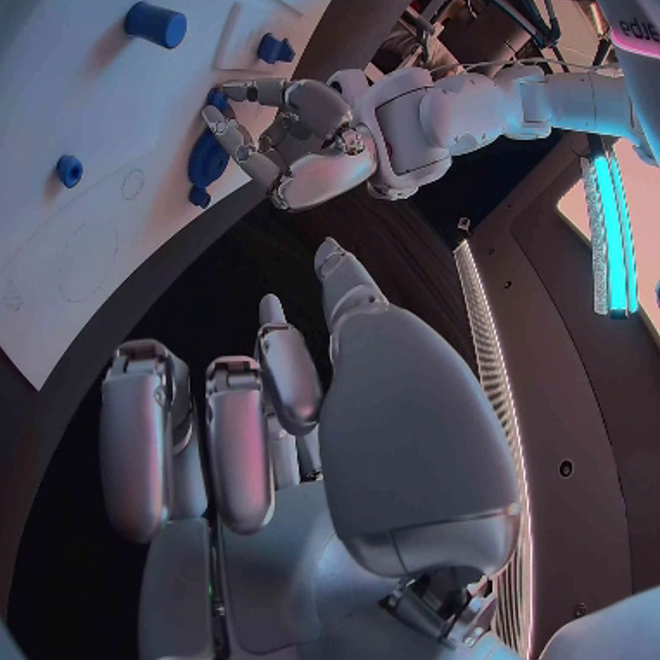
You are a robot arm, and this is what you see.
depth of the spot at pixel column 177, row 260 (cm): 30
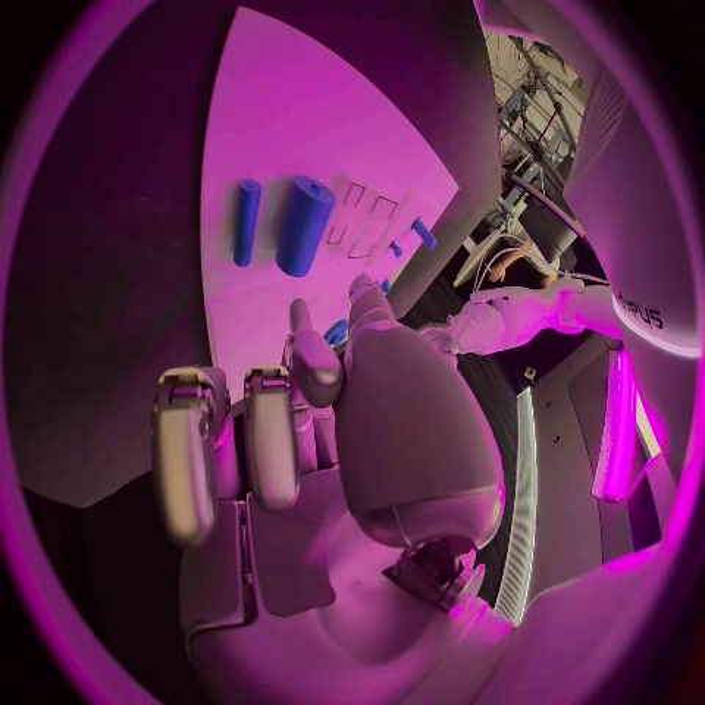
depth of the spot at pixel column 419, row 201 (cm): 24
